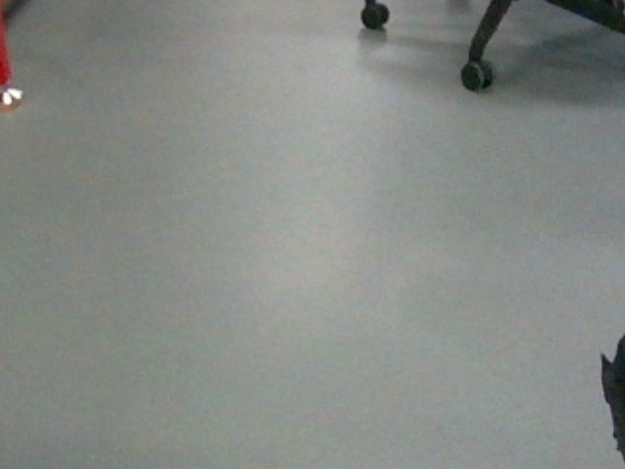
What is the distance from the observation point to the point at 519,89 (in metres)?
1.587

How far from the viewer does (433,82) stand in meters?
1.601

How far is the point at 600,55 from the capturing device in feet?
5.813

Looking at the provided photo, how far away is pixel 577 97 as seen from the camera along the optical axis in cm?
157.5

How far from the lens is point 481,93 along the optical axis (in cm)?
156.8

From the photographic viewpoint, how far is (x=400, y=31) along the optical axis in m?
1.830

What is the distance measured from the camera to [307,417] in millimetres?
853

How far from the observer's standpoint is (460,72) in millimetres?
1650
